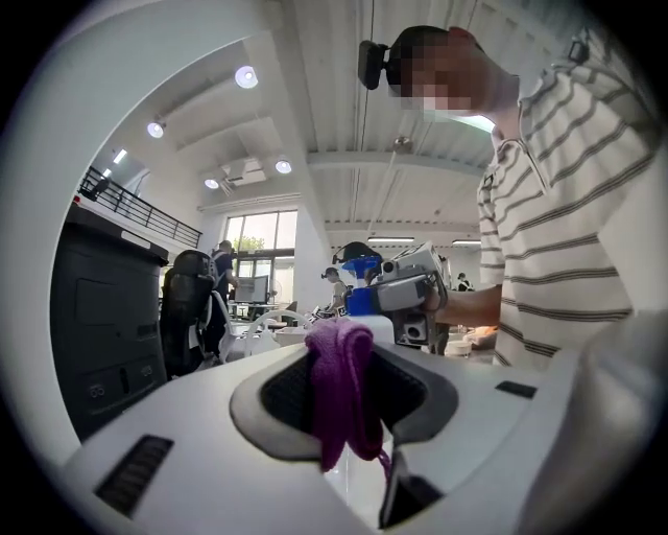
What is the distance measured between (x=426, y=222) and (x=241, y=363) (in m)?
4.278

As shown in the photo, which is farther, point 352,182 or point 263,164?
point 263,164

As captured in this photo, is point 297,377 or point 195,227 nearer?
point 297,377

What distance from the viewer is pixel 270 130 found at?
11.167 ft

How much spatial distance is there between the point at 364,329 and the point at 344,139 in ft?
6.913

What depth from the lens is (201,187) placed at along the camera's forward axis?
4859mm

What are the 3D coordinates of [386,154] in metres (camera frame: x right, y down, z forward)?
(0.627, -1.396, 1.677)

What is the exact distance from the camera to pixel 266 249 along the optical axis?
5.503m

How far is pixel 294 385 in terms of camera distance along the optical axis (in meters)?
0.068

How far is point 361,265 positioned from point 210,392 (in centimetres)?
14.2

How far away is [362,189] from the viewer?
2479 millimetres

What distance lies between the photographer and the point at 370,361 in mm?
82

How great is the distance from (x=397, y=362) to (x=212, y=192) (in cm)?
780.3

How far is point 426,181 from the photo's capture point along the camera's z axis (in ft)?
7.039

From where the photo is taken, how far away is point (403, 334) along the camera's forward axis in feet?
0.686

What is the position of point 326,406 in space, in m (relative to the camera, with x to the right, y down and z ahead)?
(-0.005, 0.077, 0.069)

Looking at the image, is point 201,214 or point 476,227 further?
point 201,214

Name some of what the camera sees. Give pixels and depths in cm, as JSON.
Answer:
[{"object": "purple cloth", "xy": [339, 393], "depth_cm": 6.9}]
